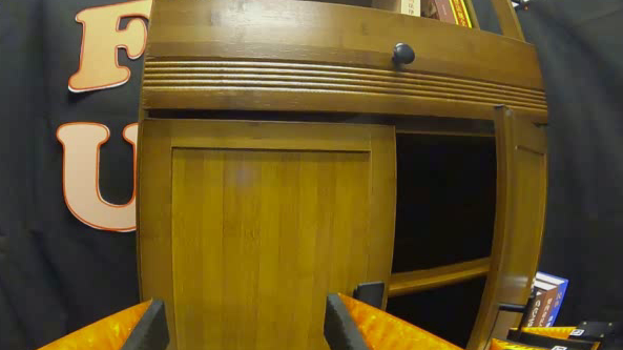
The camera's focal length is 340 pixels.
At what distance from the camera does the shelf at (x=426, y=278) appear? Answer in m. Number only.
0.426
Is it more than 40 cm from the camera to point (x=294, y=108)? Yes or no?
No.
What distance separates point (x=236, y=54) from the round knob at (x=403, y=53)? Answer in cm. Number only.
18.3
